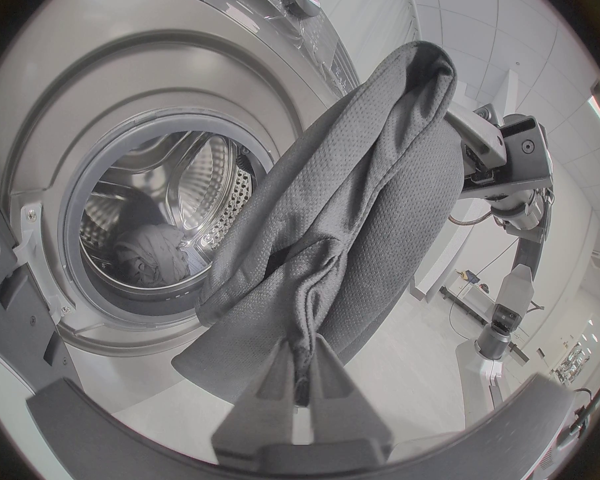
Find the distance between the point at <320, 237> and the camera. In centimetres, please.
8.2 centimetres or so.
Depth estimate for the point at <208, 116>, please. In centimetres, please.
The point at <208, 116> sits about 13.6 centimetres away.
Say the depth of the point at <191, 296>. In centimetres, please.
Its depth is about 29.6 centimetres.
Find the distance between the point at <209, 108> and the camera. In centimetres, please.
I'd estimate 13.4 centimetres.
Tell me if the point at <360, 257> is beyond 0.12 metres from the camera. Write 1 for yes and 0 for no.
0
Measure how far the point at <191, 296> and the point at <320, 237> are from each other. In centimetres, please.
They're about 33.0 centimetres apart.
